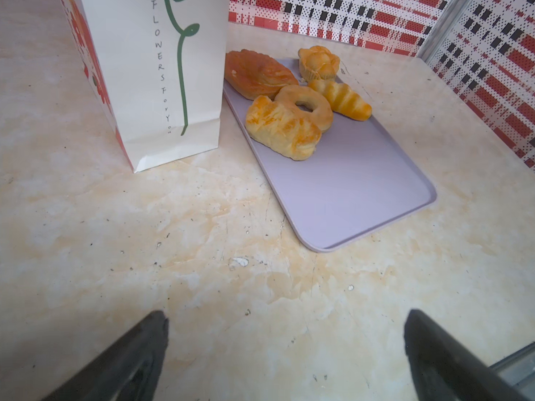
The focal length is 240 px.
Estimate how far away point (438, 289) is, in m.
0.304
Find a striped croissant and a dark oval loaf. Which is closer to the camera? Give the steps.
Striped croissant: at (342, 97), depth ≈ 45.1 cm
Dark oval loaf: at (259, 73), depth ≈ 40.4 cm
Compare the depths: 40.4 < 45.1
Answer: dark oval loaf
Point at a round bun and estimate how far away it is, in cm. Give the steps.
Location: (320, 61)
Edge pixels: (299, 65), (339, 61)
Span in the image = sqrt((339 - 299)^2 + (65 - 61)^2) = 40 px
True span ≈ 8.1 cm
Distance from the camera = focal length * true span / span in the image = 240 * 8.1 / 40 = 48.6 cm
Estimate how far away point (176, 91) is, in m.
0.240
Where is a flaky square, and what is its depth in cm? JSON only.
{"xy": [281, 128], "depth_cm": 33.7}
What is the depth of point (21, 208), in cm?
23.0
